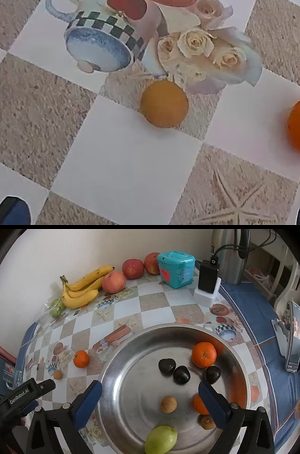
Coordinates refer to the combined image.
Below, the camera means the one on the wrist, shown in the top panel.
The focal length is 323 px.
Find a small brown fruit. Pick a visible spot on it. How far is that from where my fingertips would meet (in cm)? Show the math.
Where the fingertips would meet: pixel (160, 188), depth ≈ 13.1 cm
Small brown fruit: pixel (164, 103), depth ≈ 16.8 cm
Ahead = object depth - fingertip depth = 16.8 - 13.1 = 3.7 cm
Right of the fingertips ≈ 0.2 cm
Down from the fingertips ≈ -3.5 cm
Distance = sqrt(ahead^2 + right^2 + down^2) = sqrt(3.7^2 + 0.2^2 + (-3.5)^2) = 5.1 cm
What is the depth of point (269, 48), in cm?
20.6
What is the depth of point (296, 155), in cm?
18.6
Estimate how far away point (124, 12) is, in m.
0.202
